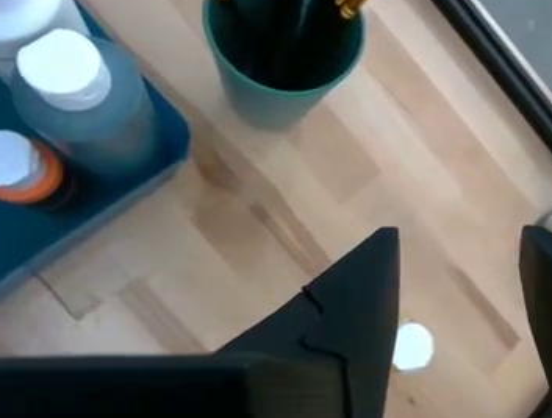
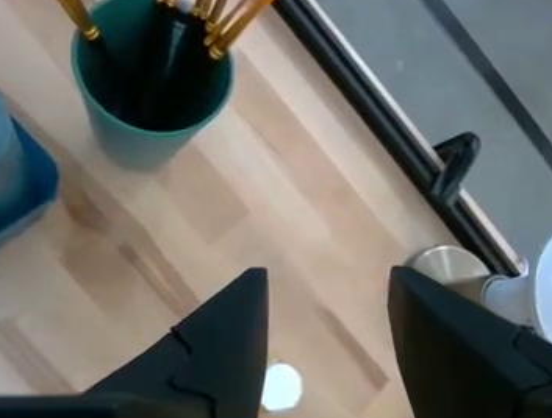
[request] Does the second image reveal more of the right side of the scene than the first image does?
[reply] Yes
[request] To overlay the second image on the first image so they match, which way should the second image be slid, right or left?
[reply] Right
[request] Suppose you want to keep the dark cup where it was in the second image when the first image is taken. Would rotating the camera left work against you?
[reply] Yes
